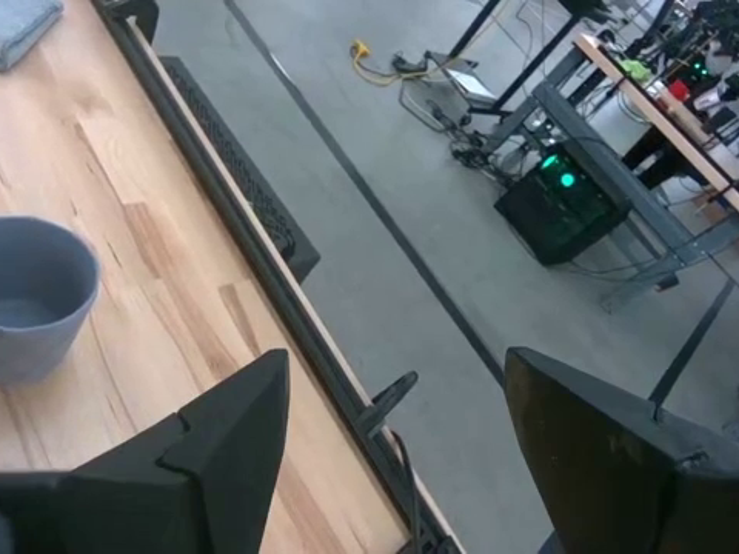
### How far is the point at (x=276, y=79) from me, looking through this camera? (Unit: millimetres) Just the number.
2337

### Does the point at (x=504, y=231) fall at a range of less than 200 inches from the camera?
Yes

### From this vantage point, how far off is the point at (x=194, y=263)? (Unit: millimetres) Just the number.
494

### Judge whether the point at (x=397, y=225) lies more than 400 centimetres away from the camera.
No

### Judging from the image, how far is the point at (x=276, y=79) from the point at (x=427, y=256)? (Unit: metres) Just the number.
1.100

